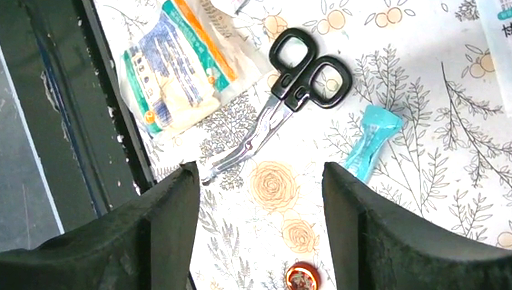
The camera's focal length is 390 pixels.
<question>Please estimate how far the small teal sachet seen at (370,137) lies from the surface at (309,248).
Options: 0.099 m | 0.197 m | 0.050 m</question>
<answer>0.099 m</answer>
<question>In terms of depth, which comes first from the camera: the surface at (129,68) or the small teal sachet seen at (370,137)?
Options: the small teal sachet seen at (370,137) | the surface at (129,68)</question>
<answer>the small teal sachet seen at (370,137)</answer>
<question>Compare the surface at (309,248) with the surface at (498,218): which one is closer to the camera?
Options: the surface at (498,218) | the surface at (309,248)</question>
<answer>the surface at (498,218)</answer>
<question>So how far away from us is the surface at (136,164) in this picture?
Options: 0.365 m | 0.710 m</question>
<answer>0.365 m</answer>
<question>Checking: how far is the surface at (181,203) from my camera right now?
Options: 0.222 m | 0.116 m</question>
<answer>0.116 m</answer>
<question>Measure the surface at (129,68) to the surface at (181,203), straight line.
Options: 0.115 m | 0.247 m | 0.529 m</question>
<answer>0.247 m</answer>
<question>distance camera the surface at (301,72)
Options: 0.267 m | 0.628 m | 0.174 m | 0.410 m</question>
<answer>0.267 m</answer>
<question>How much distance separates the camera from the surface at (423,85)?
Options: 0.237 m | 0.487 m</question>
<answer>0.237 m</answer>
